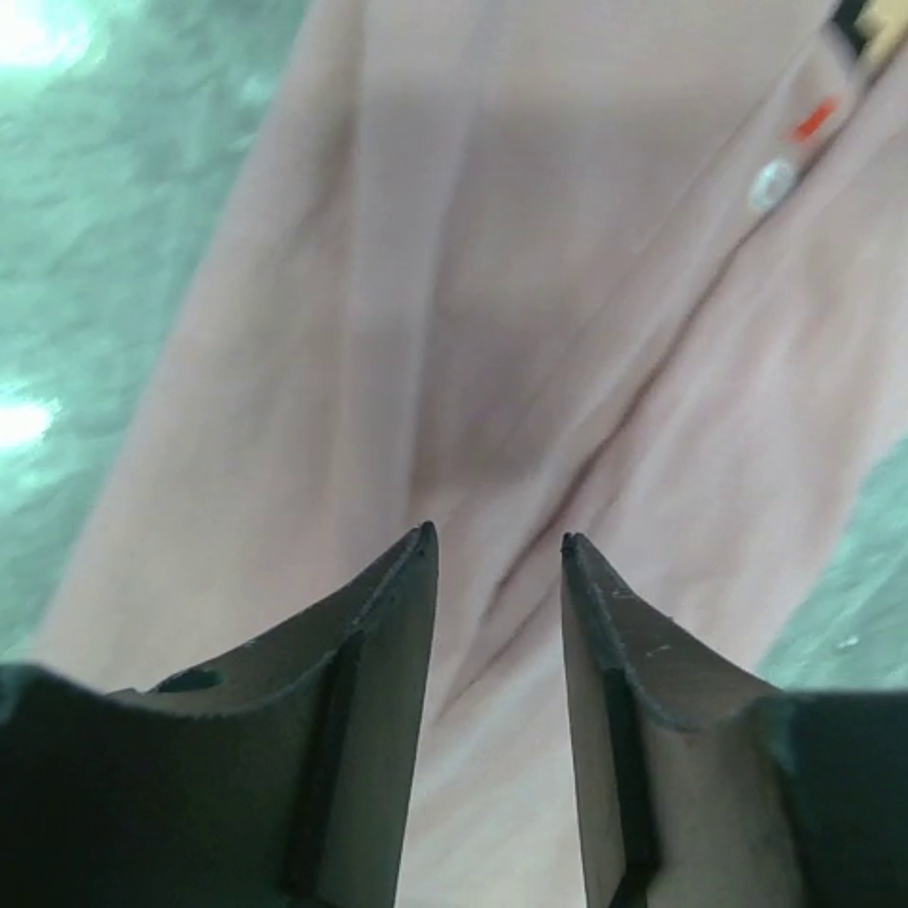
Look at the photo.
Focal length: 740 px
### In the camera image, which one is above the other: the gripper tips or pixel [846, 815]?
the gripper tips

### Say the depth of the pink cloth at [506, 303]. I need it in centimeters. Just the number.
19.0

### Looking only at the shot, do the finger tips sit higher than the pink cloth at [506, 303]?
no

